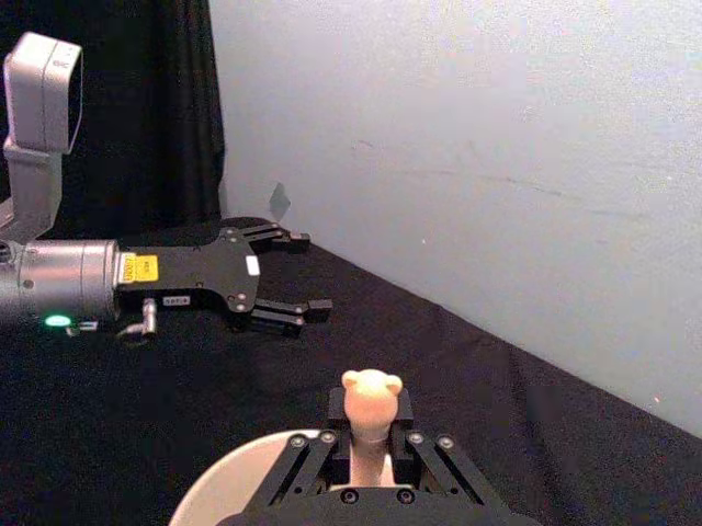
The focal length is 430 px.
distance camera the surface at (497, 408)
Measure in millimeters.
It's roughly 390 mm from the lens.
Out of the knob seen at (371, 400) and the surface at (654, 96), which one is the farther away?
The surface at (654, 96), I'd say.
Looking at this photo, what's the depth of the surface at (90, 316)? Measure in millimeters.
About 282 mm.
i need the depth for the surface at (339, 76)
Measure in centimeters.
59.8 cm or so.
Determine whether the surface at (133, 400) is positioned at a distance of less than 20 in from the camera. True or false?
True.
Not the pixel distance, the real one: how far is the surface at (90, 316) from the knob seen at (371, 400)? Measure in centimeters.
roughly 22.9 cm
